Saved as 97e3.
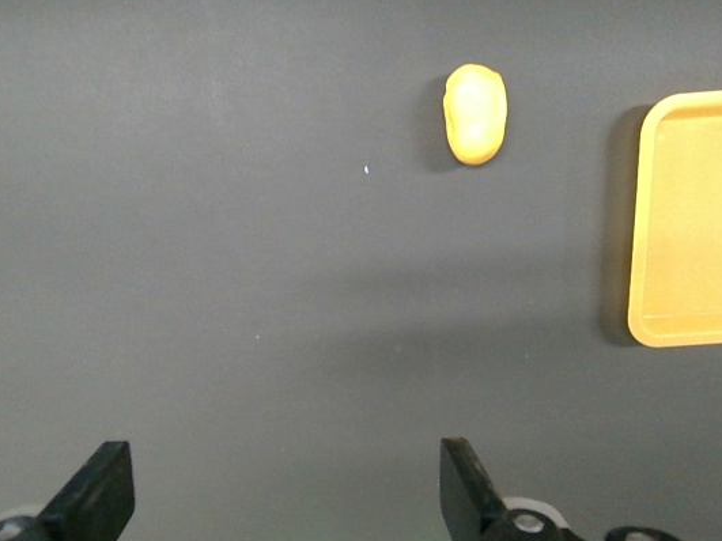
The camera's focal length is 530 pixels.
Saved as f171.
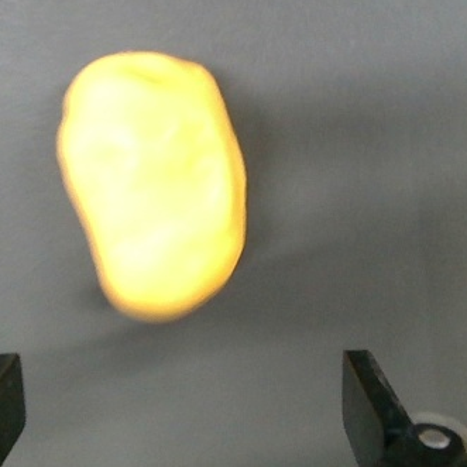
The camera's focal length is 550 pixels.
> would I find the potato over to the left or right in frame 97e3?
Right
